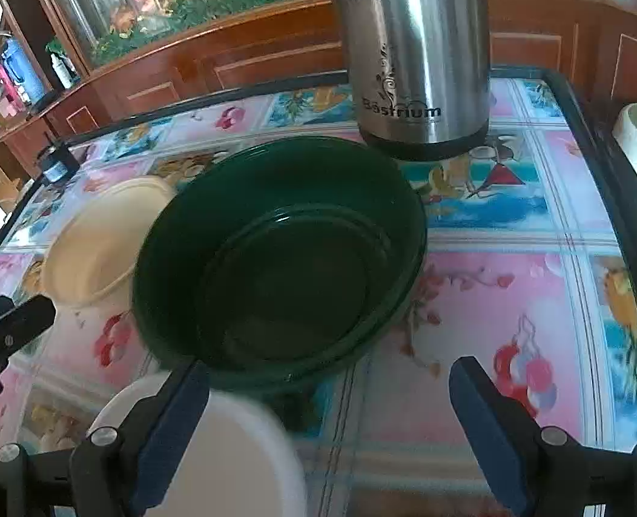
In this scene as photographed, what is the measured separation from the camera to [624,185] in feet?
0.74

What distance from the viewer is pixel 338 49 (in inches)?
38.25

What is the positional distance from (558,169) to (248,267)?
263 mm

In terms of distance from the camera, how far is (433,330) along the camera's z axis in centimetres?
20.8

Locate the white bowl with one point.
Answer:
(224, 505)

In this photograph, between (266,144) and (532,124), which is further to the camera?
(532,124)

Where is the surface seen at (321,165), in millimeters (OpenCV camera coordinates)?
(2, -63, 248)

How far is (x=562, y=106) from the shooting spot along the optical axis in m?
0.30

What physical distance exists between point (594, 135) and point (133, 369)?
0.44m

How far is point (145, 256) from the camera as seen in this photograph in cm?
21.9

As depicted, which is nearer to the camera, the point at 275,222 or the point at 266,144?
the point at 266,144

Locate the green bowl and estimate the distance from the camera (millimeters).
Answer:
[281,256], 268 millimeters

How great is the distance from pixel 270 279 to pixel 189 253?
0.06 meters

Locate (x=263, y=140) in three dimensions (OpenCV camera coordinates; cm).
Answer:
(-5.8, -12.5, 37.8)

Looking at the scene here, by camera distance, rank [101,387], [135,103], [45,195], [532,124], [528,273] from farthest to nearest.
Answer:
[135,103] > [45,195] > [532,124] > [101,387] > [528,273]

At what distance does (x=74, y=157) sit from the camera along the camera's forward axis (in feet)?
1.61

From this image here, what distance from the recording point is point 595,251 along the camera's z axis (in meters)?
0.20

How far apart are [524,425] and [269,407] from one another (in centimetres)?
15.9

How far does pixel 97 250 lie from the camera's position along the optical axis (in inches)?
12.56
